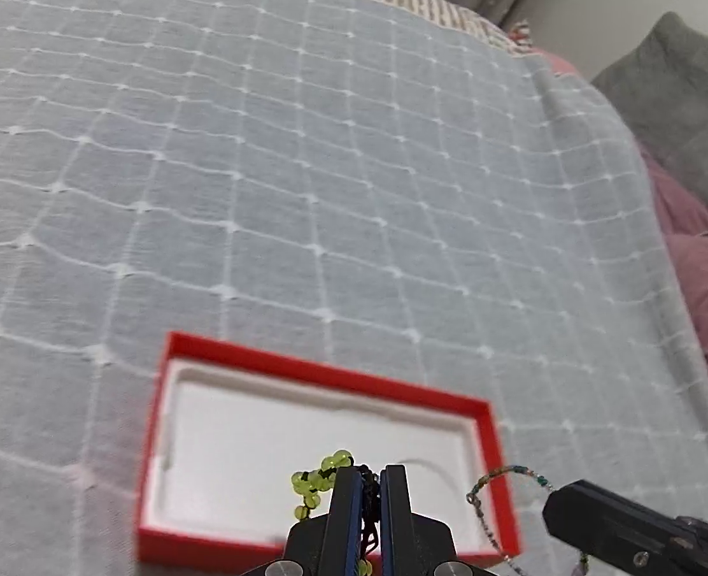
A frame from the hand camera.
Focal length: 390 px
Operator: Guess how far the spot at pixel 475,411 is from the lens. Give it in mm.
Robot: 267 mm or so.
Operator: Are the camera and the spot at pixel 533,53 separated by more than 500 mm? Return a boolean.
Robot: true
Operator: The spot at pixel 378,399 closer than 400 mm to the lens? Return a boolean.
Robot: true
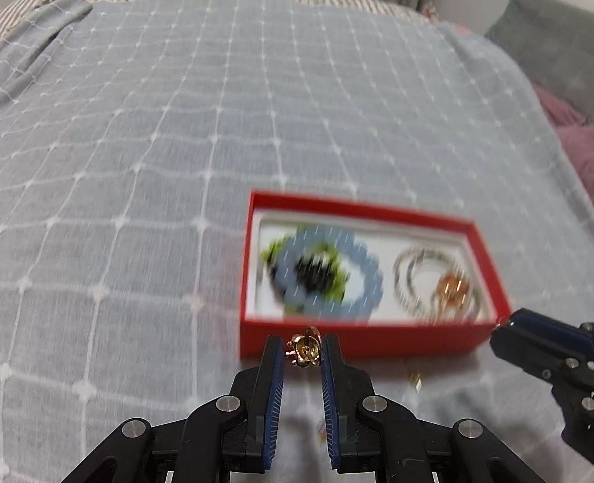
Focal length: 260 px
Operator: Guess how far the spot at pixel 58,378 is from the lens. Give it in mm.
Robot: 140 mm or so.
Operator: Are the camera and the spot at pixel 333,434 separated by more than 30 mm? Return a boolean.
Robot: true
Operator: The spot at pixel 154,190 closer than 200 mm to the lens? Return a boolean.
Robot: false
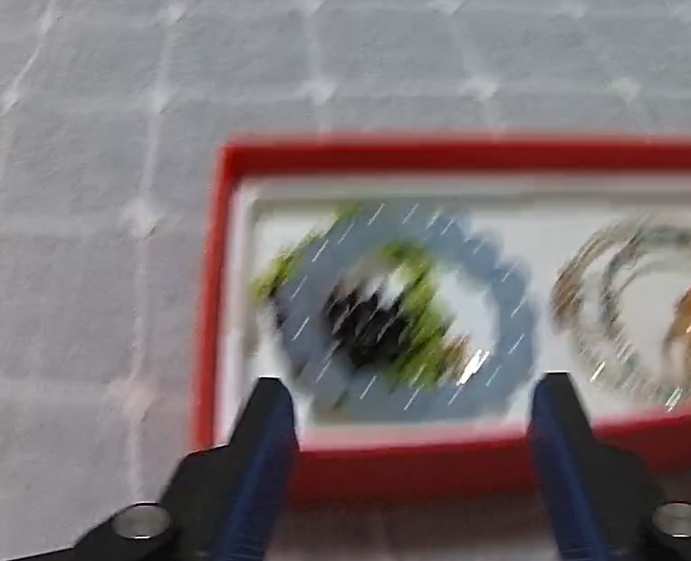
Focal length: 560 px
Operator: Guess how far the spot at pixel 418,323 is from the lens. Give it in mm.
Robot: 182 mm or so.
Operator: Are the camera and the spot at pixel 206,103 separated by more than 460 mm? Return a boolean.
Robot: false
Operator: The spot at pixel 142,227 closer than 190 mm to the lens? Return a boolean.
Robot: false
